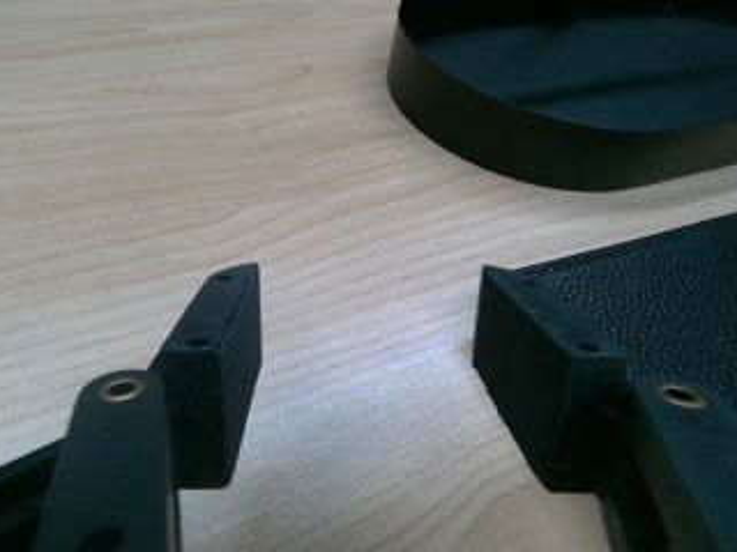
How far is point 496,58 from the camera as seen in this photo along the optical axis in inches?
11.16

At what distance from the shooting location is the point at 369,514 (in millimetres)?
120

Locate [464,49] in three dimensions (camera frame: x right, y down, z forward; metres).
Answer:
(0.053, -0.128, 0.286)

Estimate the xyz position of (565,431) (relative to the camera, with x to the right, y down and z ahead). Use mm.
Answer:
(28, 22, 75)

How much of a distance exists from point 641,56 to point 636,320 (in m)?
0.22

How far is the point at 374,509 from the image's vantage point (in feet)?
0.40

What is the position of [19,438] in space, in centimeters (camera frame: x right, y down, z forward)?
(-8.6, 4.0, 11.5)

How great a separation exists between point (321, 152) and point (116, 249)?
0.300 ft

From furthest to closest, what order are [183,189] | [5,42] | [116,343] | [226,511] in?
[5,42]
[183,189]
[116,343]
[226,511]

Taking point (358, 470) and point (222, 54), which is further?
point (222, 54)

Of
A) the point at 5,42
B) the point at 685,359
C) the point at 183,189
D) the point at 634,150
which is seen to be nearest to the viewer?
the point at 685,359

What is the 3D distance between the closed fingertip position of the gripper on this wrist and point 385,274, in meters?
0.06

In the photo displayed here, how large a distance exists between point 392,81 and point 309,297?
13.2 centimetres

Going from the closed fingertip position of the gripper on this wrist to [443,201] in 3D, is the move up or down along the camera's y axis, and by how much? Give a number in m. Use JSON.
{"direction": "up", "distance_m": 0.036}

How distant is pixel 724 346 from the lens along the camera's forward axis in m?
0.16

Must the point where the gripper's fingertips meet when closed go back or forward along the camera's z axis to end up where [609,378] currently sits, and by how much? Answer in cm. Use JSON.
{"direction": "back", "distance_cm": 4.0}

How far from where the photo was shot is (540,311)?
84 mm

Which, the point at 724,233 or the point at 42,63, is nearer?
the point at 724,233

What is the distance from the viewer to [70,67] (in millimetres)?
221

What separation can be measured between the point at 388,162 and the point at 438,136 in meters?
0.03

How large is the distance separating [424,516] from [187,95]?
0.20 metres

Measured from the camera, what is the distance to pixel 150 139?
0.646 ft

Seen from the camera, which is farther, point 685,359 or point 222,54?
point 222,54

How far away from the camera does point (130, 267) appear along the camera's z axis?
154mm

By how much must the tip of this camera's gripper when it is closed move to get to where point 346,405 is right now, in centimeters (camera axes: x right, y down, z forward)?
(-0.6, 2.9, 2.4)

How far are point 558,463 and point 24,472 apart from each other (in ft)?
0.24

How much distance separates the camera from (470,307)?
16.7 centimetres
